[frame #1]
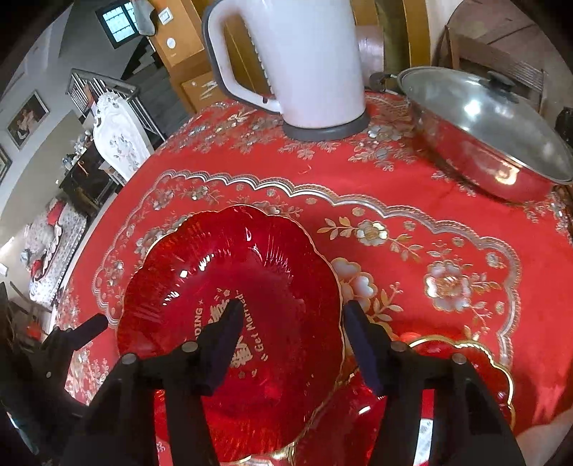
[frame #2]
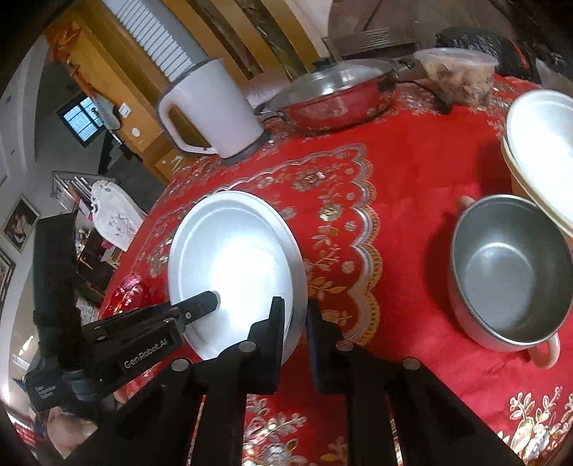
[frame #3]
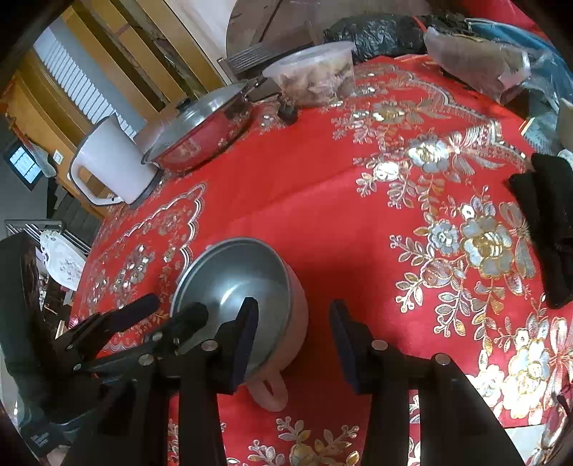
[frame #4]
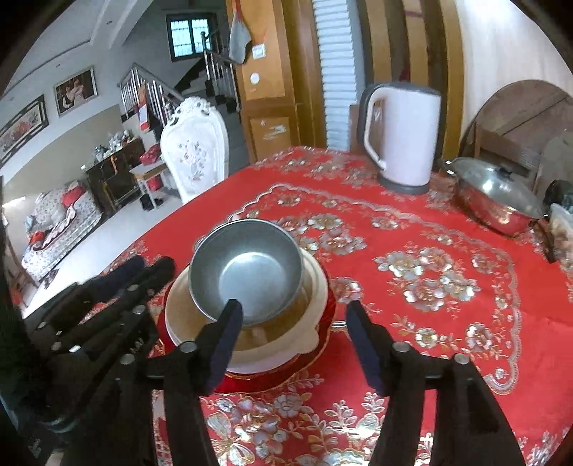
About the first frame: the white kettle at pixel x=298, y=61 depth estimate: 190mm
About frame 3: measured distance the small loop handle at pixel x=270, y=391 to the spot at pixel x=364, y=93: 407mm
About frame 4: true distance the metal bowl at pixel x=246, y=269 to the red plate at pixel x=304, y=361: 107mm
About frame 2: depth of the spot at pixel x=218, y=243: 182mm
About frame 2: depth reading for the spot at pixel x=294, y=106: 293mm
